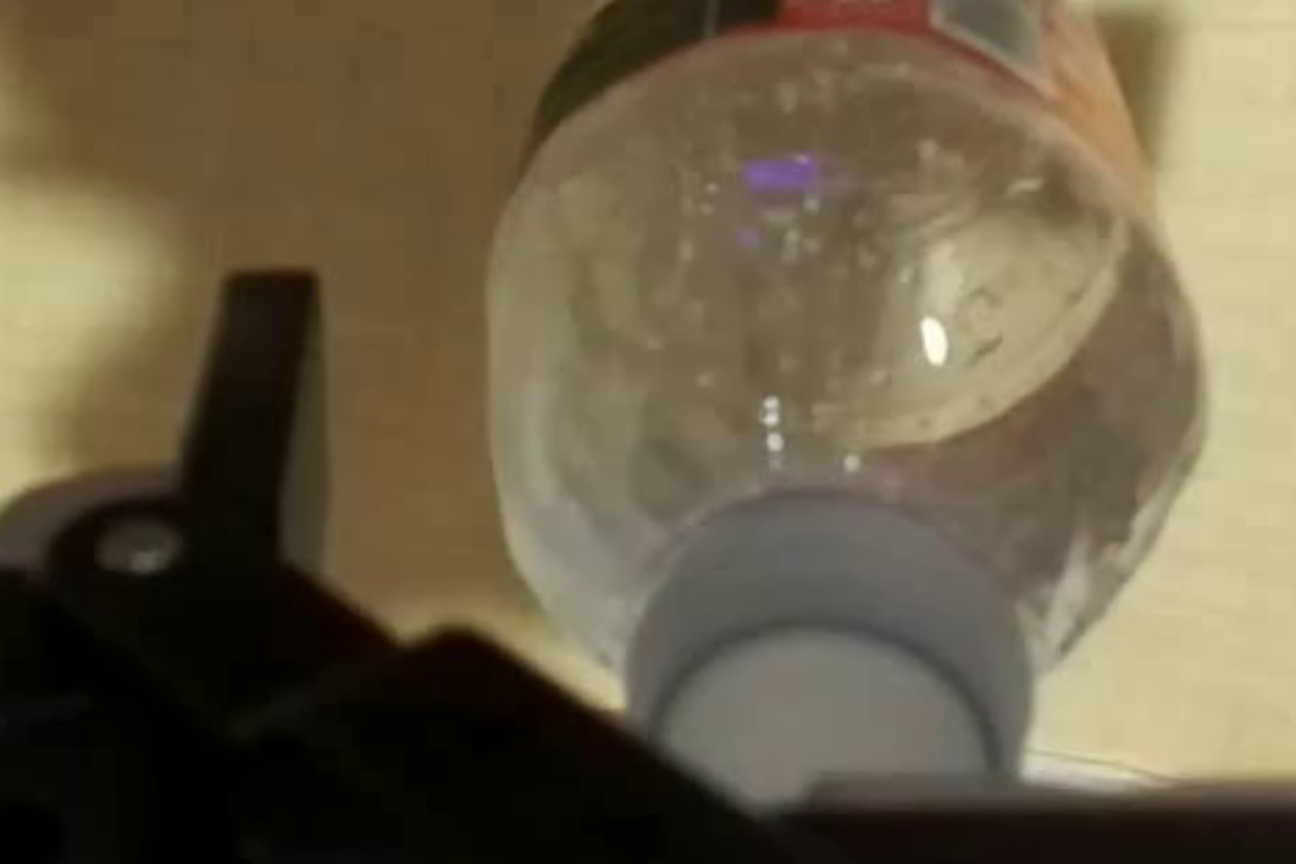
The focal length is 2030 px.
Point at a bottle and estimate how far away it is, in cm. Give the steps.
Location: (843, 325)
Endpoints: (489, 303), (1152, 227)
Apparent size = √((1152 − 489)² + (303 − 227)²) = 667 px
Actual size ≈ 5.8 cm
Depth = focal length × actual size ÷ apparent size = 2030 × 5.8 ÷ 667 = 17.7 cm
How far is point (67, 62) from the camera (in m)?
0.356
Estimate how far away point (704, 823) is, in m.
0.086
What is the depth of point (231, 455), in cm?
12.7
